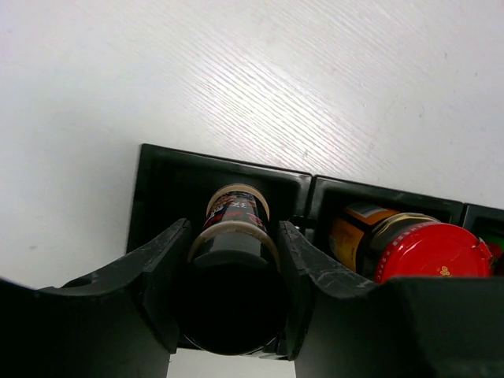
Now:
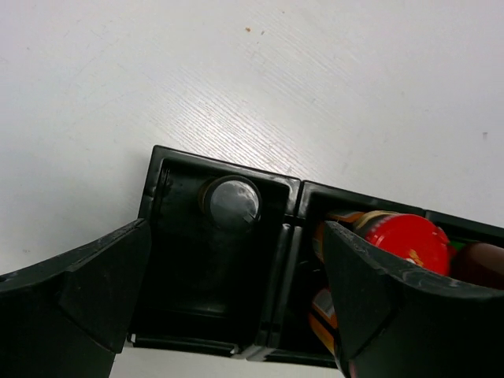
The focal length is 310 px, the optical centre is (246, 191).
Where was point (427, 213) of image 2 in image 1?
[467, 207]
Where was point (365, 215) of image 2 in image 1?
[387, 219]
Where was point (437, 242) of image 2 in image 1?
[476, 256]
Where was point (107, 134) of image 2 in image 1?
[102, 123]
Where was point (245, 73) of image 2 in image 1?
[252, 43]
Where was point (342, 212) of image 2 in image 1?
[362, 207]
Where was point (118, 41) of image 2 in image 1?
[105, 15]
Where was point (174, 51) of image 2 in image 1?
[169, 23]
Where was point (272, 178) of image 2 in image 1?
[281, 174]
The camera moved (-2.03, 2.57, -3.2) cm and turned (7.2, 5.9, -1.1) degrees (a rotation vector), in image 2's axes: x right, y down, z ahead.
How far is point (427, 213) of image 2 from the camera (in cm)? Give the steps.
Same point in image 1: (467, 207)
Lens distortion: small
Corrected for the turn = (467, 207) rotated by (-7.2, -5.9, 1.1) degrees = (424, 248)
Disparity in y = 248 - 213 = 35 px
Pixels from centre = 248 - 191 = 57 px
Depth = (focal length · move down - pixels from centre · move ahead) / disparity = (310 · 2.57 - 57 · (-3.2)) / 35 = (796.7 - (-182.4)) / 35 = 979.1 / 35 = 28.0 cm
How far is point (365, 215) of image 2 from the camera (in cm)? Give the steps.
Same point in image 1: (387, 219)
Lens distortion: small
Corrected for the turn = (387, 219) rotated by (-7.2, -5.9, 1.1) degrees = (351, 259)
Disparity in y = 259 - 215 = 44 px
Pixels from centre = 259 - 191 = 68 px
Depth = (focal length · move down - pixels from centre · move ahead) / disparity = (310 · 2.57 - 68 · (-3.2)) / 44 = (796.7 - (-217.6)) / 44 = 1014.3 / 44 = 23.1 cm
